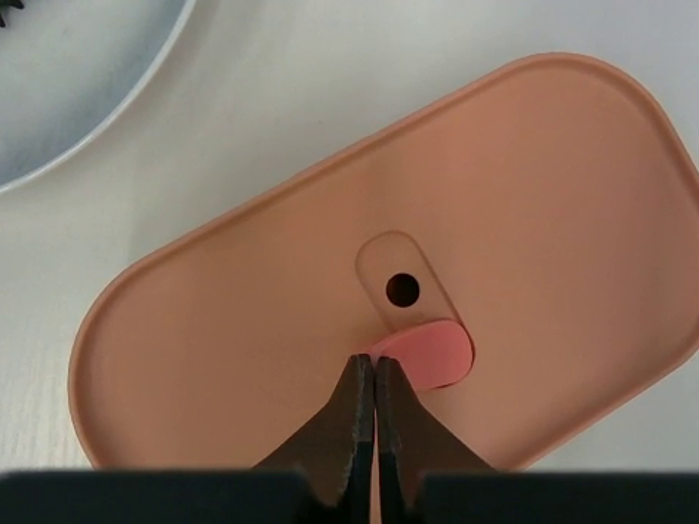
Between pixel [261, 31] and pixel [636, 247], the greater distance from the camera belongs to pixel [261, 31].
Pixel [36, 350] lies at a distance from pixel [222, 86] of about 11.0 cm.
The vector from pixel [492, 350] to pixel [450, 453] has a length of 8.3 cm.
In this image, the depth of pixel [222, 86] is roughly 20.9 cm.
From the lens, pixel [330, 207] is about 16.4 cm away.
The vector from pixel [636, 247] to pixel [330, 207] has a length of 9.2 cm.
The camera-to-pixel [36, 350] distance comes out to 19.7 cm.
